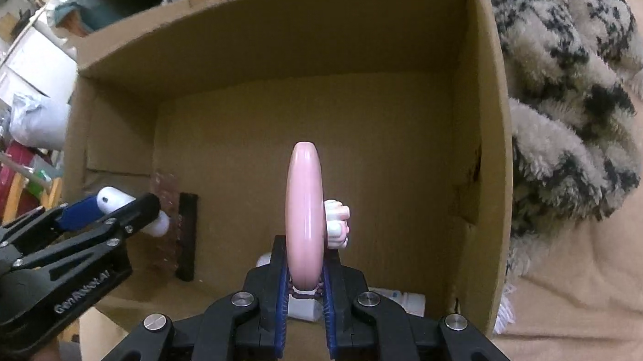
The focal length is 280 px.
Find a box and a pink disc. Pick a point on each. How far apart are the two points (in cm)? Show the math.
Box: at (367, 55), depth ≈ 16.4 cm
Pink disc: at (303, 209), depth ≈ 9.7 cm
Difference in the image plane ≈ 9.5 cm
Depth difference = 16.4 - 9.7 = 6.7 cm
Straight-line distance = √(difference in the image plane² + depth difference²) = √(9.5² + 6.7²) = 11.6 cm
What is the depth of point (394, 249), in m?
0.176
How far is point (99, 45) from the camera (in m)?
0.188
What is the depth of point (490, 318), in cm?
7.1
